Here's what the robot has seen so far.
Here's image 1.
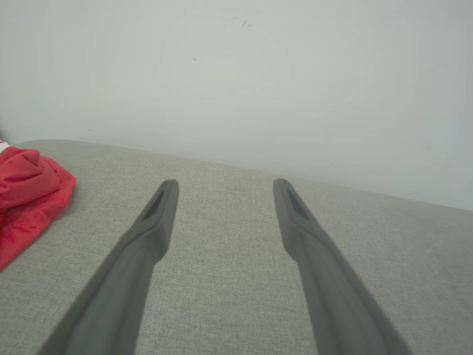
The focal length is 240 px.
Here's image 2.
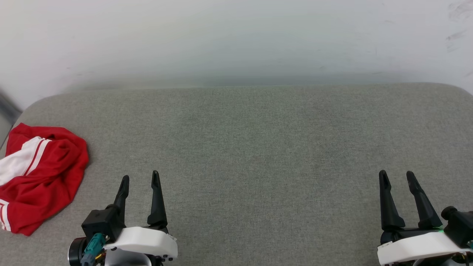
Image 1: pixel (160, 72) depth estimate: 577 mm
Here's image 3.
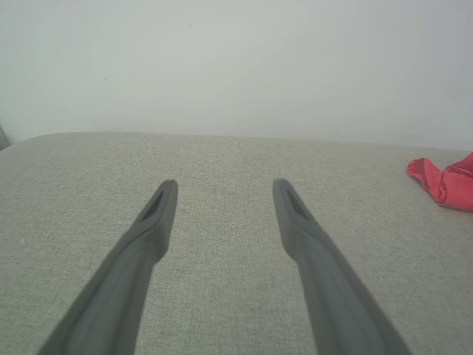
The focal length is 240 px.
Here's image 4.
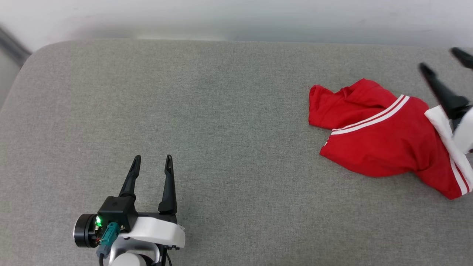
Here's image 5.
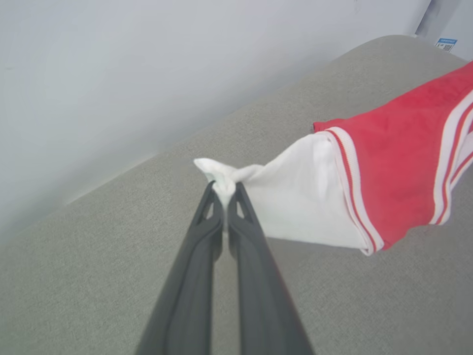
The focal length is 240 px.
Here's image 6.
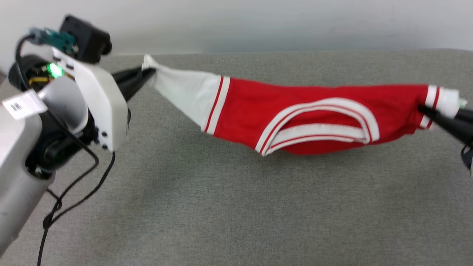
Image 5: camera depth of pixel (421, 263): 306 mm
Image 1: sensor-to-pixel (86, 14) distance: 517 mm
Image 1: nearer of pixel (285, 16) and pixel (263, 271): Pixel (263, 271)
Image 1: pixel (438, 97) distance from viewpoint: 584 mm
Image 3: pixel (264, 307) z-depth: 181 mm
